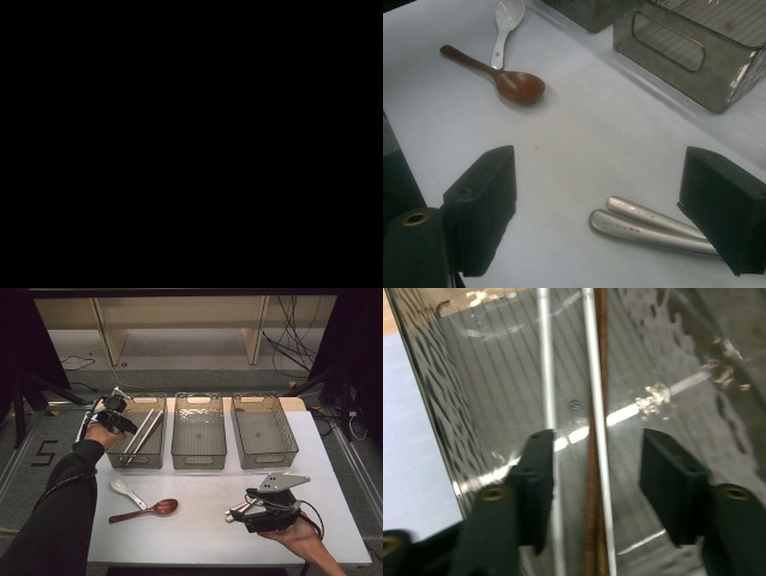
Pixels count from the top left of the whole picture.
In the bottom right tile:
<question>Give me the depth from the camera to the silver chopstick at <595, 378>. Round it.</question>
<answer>roughly 20 cm</answer>
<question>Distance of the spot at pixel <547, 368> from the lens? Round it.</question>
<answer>roughly 21 cm</answer>
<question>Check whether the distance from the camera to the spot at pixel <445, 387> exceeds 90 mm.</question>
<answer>yes</answer>
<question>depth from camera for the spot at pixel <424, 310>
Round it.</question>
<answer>roughly 19 cm</answer>
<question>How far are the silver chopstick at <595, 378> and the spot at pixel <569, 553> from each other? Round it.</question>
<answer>roughly 13 cm</answer>
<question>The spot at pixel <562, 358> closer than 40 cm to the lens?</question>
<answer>yes</answer>
